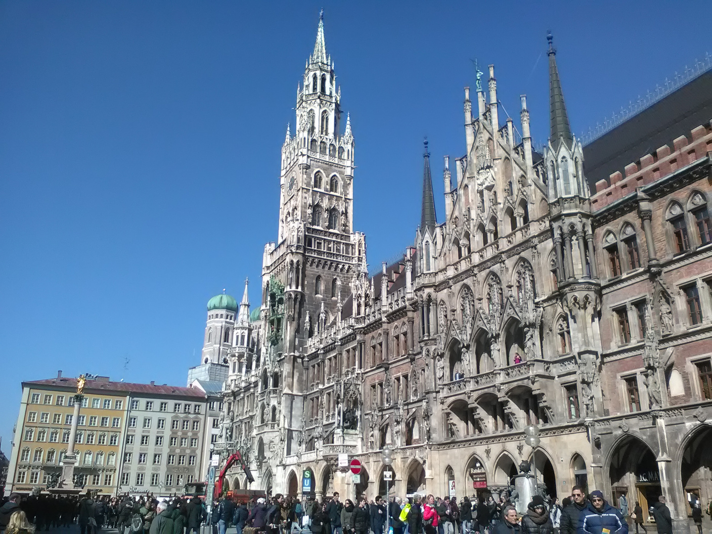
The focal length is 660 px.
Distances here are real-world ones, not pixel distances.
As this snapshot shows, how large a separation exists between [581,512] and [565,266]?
74.5ft

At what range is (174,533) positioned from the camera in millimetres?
12180

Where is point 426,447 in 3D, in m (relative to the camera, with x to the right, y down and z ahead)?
(4.05, 10.35, 38.09)

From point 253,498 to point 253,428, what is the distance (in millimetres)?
24273

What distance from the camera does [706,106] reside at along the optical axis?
29.7 meters

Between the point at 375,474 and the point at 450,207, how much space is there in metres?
18.2

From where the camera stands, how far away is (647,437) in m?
25.7

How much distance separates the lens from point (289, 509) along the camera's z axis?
24.9 m

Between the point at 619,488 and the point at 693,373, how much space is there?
18.8 ft

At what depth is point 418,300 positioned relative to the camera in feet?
138

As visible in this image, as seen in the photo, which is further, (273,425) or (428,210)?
(273,425)

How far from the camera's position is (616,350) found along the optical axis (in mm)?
28500

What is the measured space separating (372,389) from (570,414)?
2045 centimetres

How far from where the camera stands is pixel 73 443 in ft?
185

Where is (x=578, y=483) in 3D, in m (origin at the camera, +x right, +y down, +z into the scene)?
(9.60, 9.35, 28.58)

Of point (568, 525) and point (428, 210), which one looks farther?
point (428, 210)

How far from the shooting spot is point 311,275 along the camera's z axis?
209 ft

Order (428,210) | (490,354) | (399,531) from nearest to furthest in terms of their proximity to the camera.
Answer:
(399,531), (490,354), (428,210)

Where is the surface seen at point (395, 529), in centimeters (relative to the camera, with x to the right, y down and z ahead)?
(126, 830, 2097)

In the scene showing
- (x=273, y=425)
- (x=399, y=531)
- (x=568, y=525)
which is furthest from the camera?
(x=273, y=425)

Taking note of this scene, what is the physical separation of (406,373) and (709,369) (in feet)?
70.7

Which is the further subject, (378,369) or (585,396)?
(378,369)

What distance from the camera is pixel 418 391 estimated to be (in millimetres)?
41688
